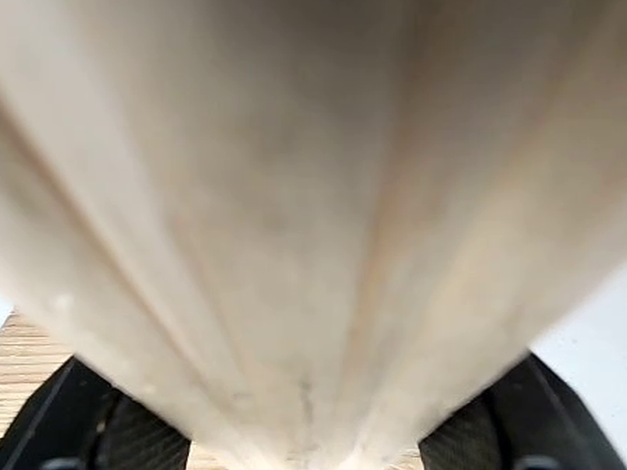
Taking depth into account, the spot at pixel column 214, row 410 and the spot at pixel column 566, row 175 are 6.4 cm apart.
The camera sees the spot at pixel column 76, row 79 at a depth of 6.3 cm.
A straight line from the spot at pixel column 140, row 119 to the spot at pixel column 76, row 79 would be 1.2 cm long.
The z-distance from the camera to the spot at pixel column 620, row 178 is 6.9 cm.
Along the camera's viewing axis, the spot at pixel column 140, row 119 is 6.2 cm out.
The range from the camera to the spot at pixel column 566, row 175 is 6.4 cm.
A string stretched from the spot at pixel column 620, row 178 to the spot at pixel column 417, row 316 would measure 3.8 cm.
